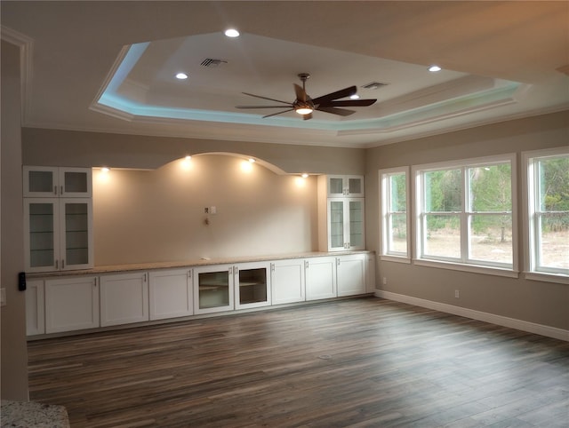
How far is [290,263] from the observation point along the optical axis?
7320mm

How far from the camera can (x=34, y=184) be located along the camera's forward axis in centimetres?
577

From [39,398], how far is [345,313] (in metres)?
4.25

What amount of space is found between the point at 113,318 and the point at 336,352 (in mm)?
3046

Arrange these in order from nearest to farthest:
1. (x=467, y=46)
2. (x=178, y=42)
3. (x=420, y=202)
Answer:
(x=467, y=46) < (x=178, y=42) < (x=420, y=202)

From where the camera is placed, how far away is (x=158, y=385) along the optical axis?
4125 mm

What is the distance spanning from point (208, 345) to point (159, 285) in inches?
55.8

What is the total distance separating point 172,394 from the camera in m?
3.91

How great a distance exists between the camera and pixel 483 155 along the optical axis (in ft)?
20.2

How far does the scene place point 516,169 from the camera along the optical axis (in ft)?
18.8

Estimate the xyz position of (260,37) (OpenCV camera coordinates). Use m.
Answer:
(-0.21, -1.57, 4.00)

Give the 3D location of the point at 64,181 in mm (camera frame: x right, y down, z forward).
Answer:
(-2905, -428, 5922)

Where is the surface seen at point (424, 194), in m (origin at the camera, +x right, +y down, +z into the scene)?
(2.25, -0.31, 7.21)

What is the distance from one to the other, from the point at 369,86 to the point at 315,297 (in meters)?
3.61

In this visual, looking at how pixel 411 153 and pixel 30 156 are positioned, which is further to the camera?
pixel 411 153

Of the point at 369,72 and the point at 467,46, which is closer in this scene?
the point at 467,46

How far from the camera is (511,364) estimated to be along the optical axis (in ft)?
14.7

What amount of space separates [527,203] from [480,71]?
2314 millimetres

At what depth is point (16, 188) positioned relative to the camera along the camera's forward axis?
3.01m

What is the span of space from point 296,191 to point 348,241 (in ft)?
4.27

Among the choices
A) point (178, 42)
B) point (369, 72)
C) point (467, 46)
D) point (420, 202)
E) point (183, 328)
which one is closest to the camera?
point (467, 46)

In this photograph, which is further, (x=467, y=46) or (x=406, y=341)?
(x=406, y=341)

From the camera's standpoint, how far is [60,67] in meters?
3.67
